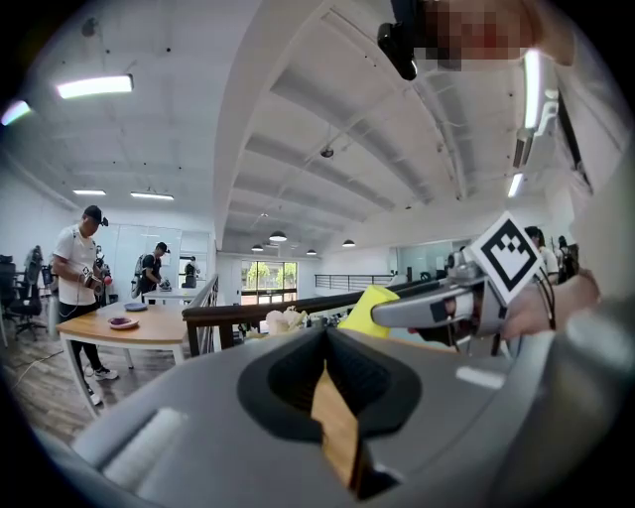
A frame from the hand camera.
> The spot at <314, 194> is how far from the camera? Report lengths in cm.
Roughly 493.4 cm from the viewpoint.
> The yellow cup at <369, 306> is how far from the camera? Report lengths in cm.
Roughly 17.6 cm from the viewpoint.
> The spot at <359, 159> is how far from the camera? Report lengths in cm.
Roughly 320.5 cm from the viewpoint.
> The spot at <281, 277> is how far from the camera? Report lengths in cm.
Roughly 663.2 cm from the viewpoint.
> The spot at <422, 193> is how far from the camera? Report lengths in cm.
Roughly 423.9 cm from the viewpoint.
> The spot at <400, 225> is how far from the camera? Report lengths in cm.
Roughly 553.0 cm from the viewpoint.
